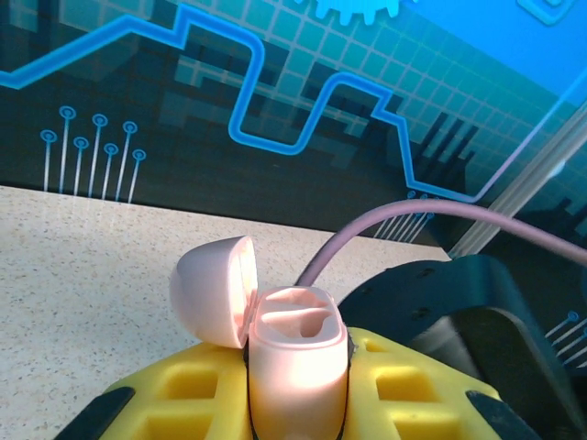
shallower of the lid seen at <213, 289> and the spot at pixel <147, 319>:
the lid seen at <213, 289>
depth of the pale pink charging case seen at <298, 352>:
0.06 m
viewer distance to the spot at pixel <252, 144>:
0.56 m
the spot at pixel <120, 254> depth estimate:
0.47 m
camera-to-spot at pixel <311, 206> distance:
0.68 m
the spot at pixel <281, 54> distance to camera:
0.48 m
the spot at pixel <119, 394> z-depth:
0.06 m
